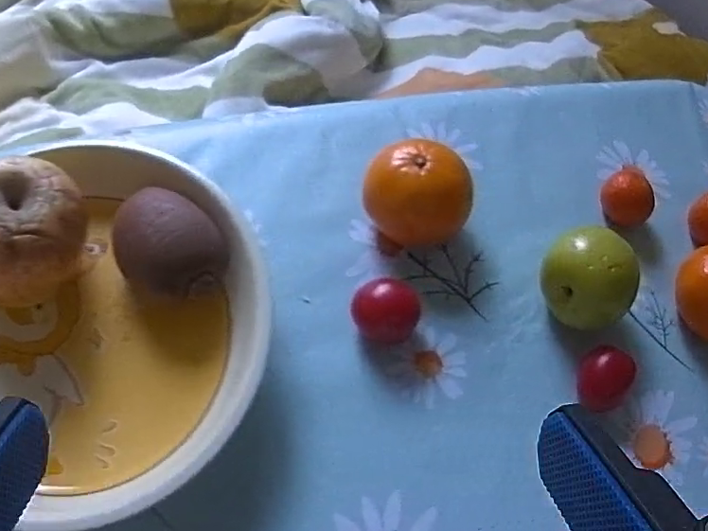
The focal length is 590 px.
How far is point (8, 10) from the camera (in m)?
0.718
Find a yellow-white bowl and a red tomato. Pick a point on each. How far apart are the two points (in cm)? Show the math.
Yellow-white bowl: pixel (108, 168), depth: about 30.2 cm
Red tomato: pixel (386, 305), depth: about 26.7 cm
Gap across the image: about 15.8 cm
Depth gap = 30.2 - 26.7 = 3.5 cm
Total distance = sqrt(gap across the image^2 + depth gap^2) = sqrt(15.8^2 + 3.5^2) = 16.2 cm
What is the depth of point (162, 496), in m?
0.200
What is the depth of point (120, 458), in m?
0.234
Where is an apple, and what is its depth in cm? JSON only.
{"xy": [592, 275], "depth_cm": 25.6}
